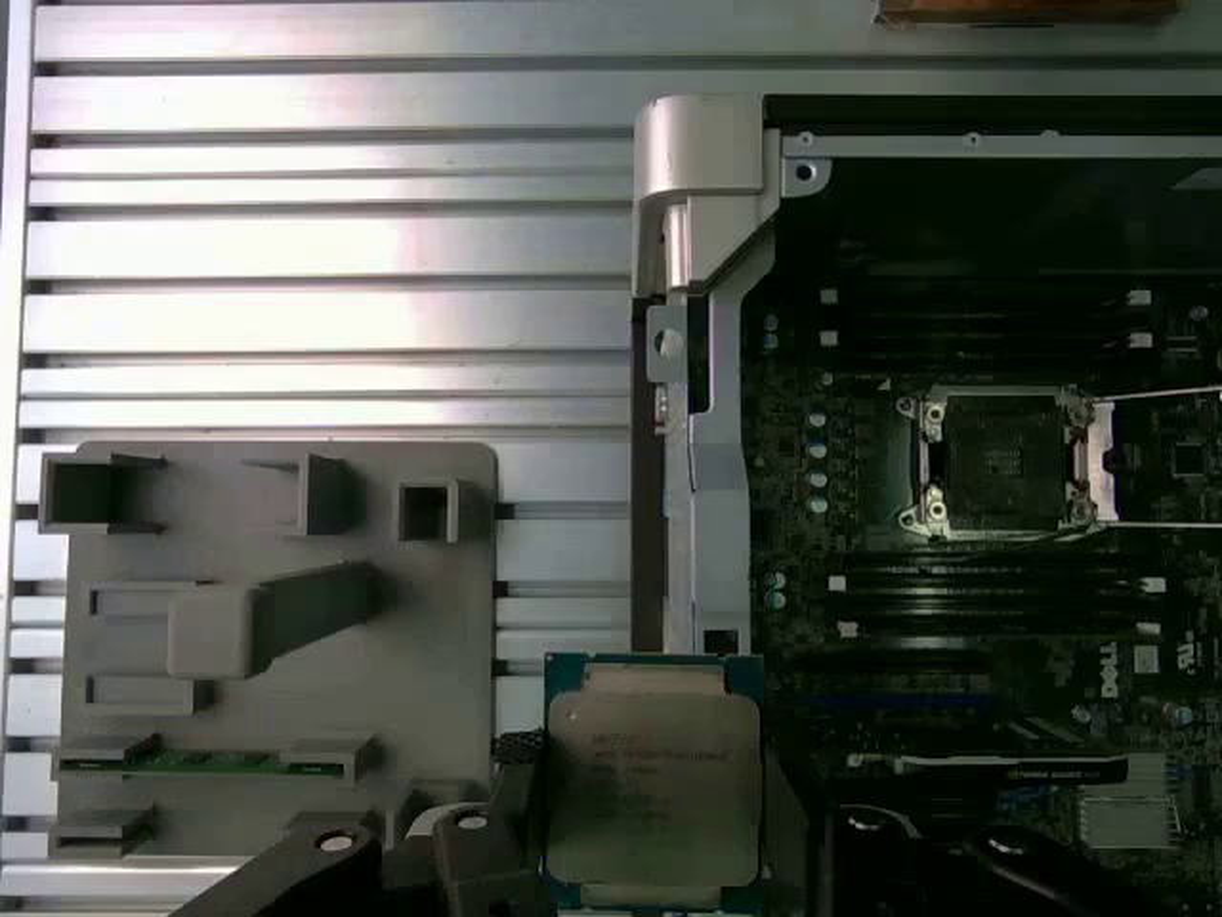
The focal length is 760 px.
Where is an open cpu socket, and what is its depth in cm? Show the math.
Position in the image: (1003, 459)
Opposite edges: (914, 464), (1103, 460)
Apparent size = √((1103 - 914)² + (464 - 460)²) = 189 px
Actual size ≈ 9.4 cm
Distance = focal length × actual size / apparent size = 760 × 9.4 / 189 = 37.8 cm
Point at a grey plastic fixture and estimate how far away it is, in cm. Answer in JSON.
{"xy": [266, 629], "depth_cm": 25.6}
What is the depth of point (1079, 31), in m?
0.406
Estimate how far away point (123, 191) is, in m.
0.408
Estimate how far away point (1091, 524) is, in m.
0.368
